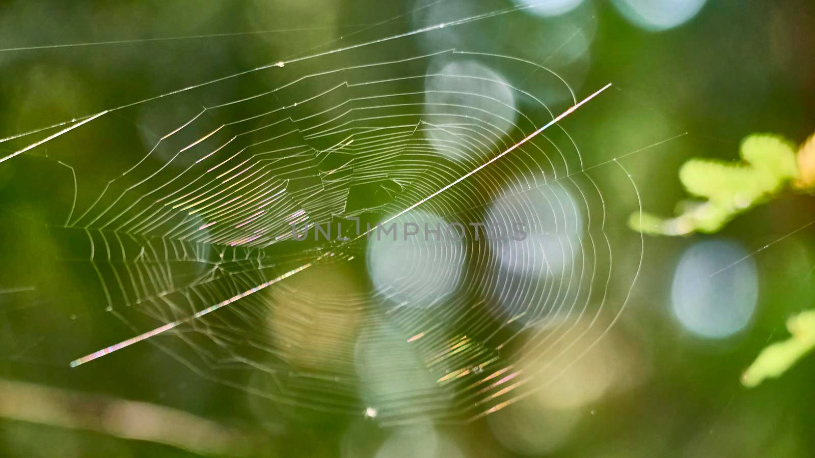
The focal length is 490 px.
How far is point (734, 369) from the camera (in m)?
0.211
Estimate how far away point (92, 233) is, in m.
0.213
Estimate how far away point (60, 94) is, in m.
0.200
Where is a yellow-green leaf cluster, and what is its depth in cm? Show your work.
Position in the image: (725, 188)
Edges: (641, 231), (794, 150)
Apparent size = sqrt((794 - 641)**2 + (231 - 150)**2) = 173 px
Actual size ~ 6.1 cm
Distance = focal length * actual size / apparent size = 490 * 6.1 / 173 = 17.3 cm
